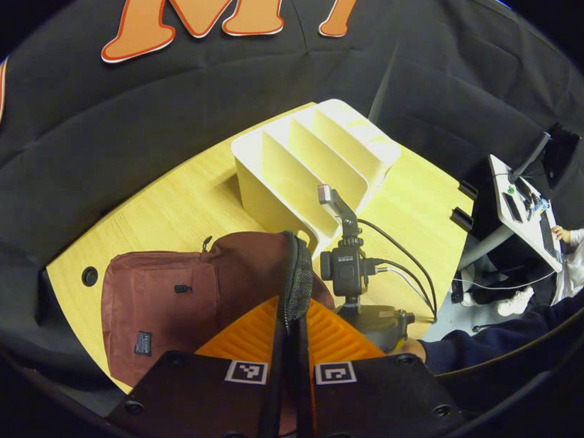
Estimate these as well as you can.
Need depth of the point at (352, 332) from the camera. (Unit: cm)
9.9 centimeters

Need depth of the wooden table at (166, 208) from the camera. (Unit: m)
0.480 meters

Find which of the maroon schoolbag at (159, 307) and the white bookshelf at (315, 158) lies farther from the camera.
the white bookshelf

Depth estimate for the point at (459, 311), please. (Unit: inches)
42.2 inches

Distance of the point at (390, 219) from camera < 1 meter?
yes

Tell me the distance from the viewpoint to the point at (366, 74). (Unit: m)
0.800 meters

